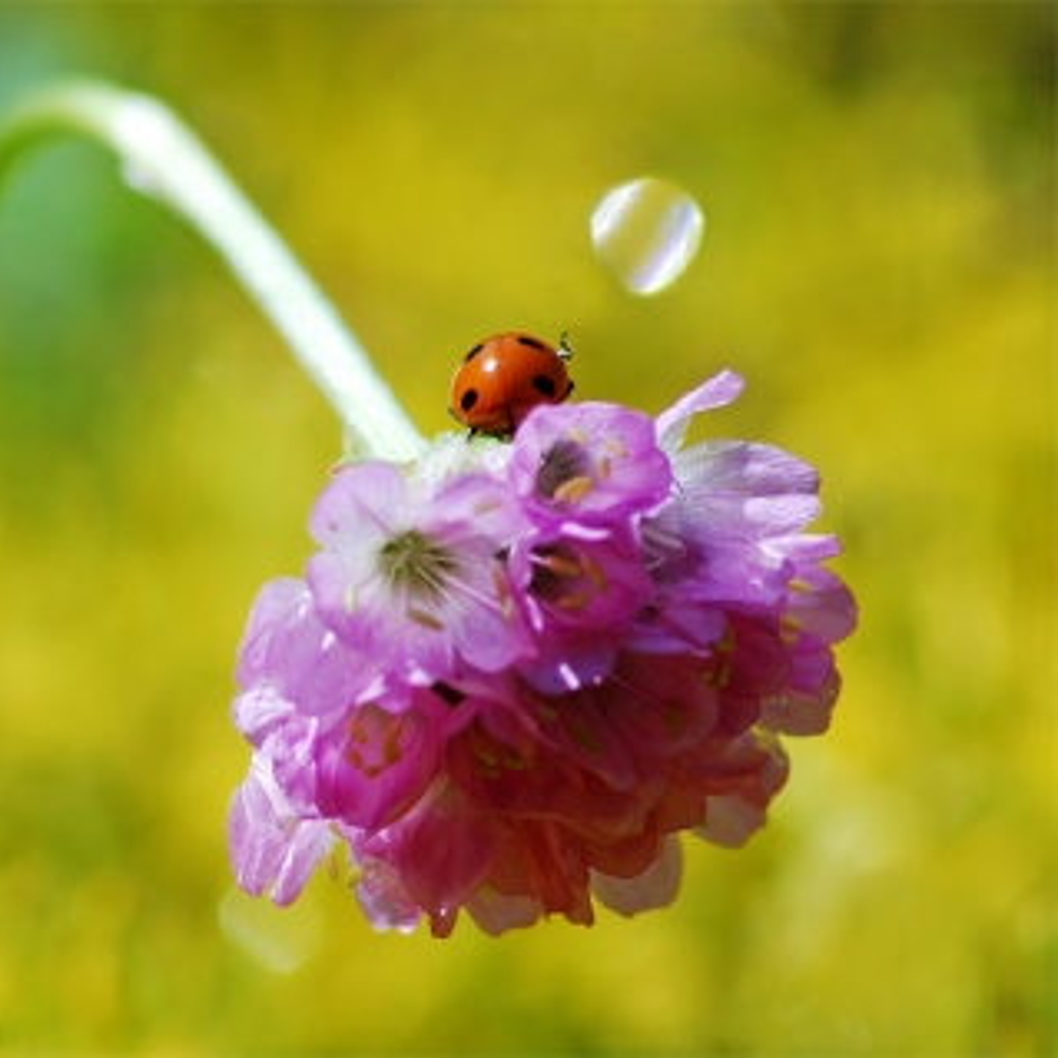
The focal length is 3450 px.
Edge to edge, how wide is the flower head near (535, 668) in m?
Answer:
0.027 m
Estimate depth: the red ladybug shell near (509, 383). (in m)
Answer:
0.145 m
